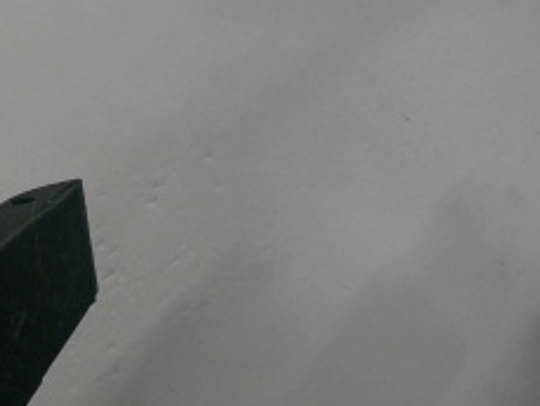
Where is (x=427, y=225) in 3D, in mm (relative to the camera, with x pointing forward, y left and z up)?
(130, -41, -6)

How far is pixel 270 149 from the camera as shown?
0.145 metres

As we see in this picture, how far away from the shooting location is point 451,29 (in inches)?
6.23

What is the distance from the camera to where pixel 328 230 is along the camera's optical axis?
0.434 ft

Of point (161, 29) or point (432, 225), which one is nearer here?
point (432, 225)

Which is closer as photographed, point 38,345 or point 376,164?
point 38,345

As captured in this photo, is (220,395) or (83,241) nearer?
(83,241)

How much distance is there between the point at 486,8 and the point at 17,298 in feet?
0.509

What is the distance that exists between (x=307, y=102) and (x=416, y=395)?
0.085 m

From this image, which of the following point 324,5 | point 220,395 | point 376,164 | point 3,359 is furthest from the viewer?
point 324,5

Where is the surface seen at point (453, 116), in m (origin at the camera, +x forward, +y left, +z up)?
(0.144, -0.052, 0.024)

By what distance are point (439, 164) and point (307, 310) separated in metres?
0.054

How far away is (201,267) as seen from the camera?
13.1cm

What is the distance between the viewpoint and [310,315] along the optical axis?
12.3 cm

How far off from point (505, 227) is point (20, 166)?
0.135 metres

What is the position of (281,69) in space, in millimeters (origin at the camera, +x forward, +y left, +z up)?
(157, -4, 41)

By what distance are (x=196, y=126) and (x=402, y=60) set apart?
0.065 metres

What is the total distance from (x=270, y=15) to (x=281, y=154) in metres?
0.053

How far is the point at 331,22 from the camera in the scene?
0.164 metres

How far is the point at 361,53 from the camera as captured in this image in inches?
6.19

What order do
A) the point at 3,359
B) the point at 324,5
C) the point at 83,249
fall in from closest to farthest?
the point at 3,359 < the point at 83,249 < the point at 324,5

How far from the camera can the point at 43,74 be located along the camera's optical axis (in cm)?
16.6

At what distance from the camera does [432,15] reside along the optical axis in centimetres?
16.1
